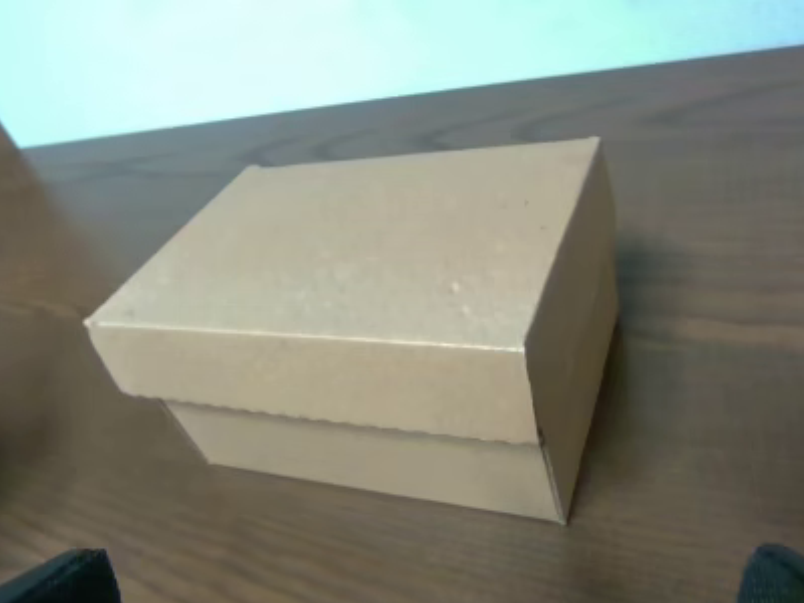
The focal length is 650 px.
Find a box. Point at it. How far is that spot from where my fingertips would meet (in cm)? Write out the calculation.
Where the fingertips would meet: at (422, 598), depth ≈ 9.5 cm
Box: at (360, 324), depth ≈ 22.3 cm
Ahead = object depth − fingertip depth = 22.3 − 9.5 = 12.8 cm
Right of the fingertips ≈ -2.1 cm
Down from the fingertips ≈ -4.6 cm
Straight-line distance = √(ahead² + right² + down²) = √(12.8² + (-2.1)² + (-4.6)²) = 13.8 cm
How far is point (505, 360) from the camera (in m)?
0.198
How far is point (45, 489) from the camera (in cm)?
36.7
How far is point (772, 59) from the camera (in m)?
0.498
